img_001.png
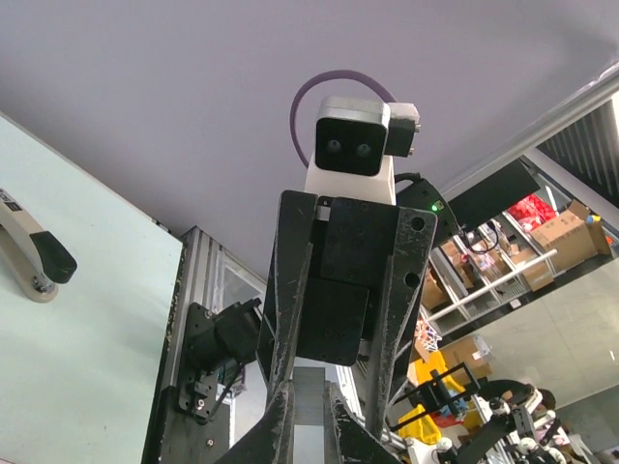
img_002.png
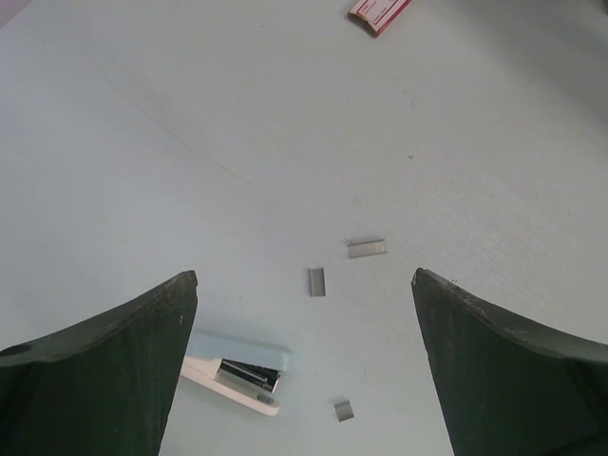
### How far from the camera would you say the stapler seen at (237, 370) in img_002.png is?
31.4cm

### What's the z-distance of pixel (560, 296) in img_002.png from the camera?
32.9cm

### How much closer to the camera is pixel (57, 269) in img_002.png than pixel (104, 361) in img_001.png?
6.0cm

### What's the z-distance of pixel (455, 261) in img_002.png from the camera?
34.0cm

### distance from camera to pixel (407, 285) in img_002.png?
33.8cm

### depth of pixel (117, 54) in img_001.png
55.3cm

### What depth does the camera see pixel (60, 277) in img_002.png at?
35.8cm

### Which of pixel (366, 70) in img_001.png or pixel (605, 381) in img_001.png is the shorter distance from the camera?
pixel (366, 70) in img_001.png

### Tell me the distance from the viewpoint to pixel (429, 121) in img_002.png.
36.7cm

